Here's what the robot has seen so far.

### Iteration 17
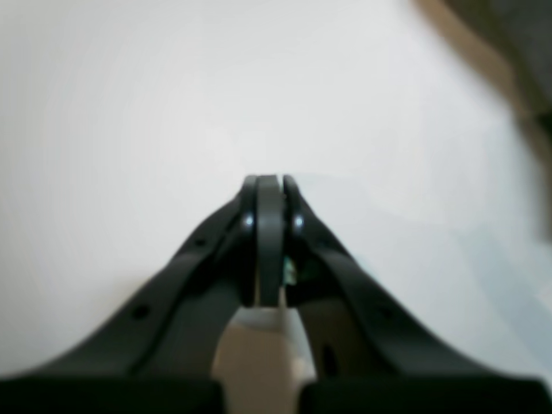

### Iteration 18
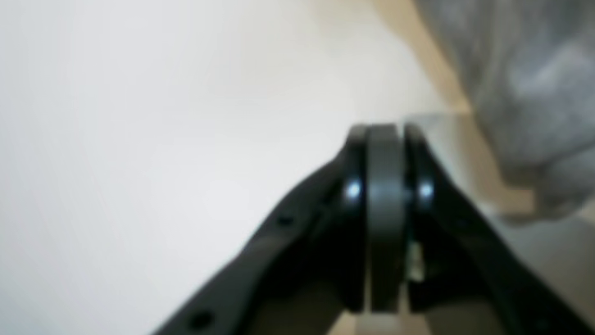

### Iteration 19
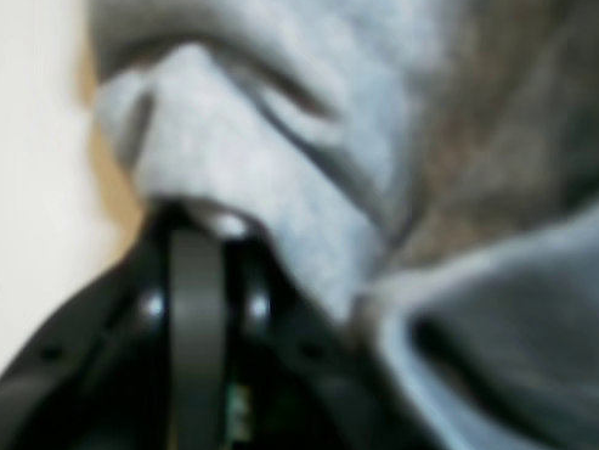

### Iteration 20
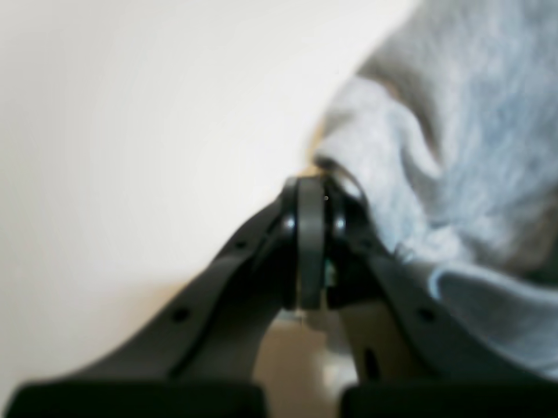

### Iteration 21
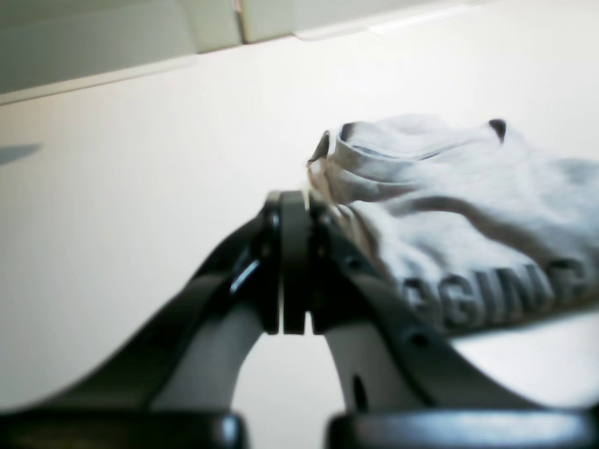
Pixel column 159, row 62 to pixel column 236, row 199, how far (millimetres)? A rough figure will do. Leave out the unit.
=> 453
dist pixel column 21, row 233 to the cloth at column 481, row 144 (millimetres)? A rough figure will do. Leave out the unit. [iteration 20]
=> 206
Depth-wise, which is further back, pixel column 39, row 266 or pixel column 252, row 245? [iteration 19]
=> pixel column 39, row 266
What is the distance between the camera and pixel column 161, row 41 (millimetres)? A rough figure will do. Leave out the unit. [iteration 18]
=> 159
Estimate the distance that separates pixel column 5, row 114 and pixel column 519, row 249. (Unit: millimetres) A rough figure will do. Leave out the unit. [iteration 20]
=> 227
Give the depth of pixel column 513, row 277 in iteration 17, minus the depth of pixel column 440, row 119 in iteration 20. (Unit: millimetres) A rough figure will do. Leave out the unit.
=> 22
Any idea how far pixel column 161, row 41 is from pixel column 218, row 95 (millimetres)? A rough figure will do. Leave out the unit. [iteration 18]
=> 26
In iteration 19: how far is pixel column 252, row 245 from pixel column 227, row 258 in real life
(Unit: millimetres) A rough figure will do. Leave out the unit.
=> 5
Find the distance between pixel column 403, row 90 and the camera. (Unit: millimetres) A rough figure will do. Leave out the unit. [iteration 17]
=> 126
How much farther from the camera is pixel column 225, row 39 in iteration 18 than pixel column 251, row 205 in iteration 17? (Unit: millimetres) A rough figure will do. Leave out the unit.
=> 47
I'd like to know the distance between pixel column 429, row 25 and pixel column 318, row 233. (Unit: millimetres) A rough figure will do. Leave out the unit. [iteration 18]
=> 72
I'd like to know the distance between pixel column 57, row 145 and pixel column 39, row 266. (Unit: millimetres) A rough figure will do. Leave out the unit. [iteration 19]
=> 25
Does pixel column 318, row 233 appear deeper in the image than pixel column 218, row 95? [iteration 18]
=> no
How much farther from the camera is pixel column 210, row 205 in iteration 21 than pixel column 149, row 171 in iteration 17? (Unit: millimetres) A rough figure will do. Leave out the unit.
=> 182
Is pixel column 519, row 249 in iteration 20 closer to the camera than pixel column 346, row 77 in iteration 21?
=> yes
